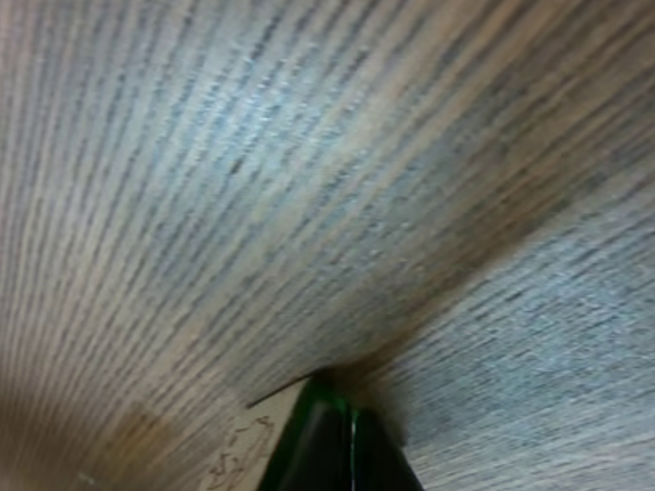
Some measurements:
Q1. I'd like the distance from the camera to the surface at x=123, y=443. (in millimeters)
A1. Relative to the camera, the surface at x=123, y=443 sits at a depth of 172 mm.

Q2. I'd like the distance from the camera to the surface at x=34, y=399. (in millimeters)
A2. Relative to the camera, the surface at x=34, y=399 sits at a depth of 176 mm.

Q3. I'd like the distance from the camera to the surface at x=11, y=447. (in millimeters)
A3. Relative to the camera, the surface at x=11, y=447 sits at a depth of 218 mm.

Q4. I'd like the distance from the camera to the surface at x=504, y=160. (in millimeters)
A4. Relative to the camera, the surface at x=504, y=160 sits at a depth of 67 mm.

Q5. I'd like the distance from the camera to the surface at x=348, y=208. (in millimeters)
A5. Relative to the camera, the surface at x=348, y=208 sits at a depth of 81 mm.

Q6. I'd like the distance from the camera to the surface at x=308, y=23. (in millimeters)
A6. Relative to the camera, the surface at x=308, y=23 sits at a depth of 65 mm.

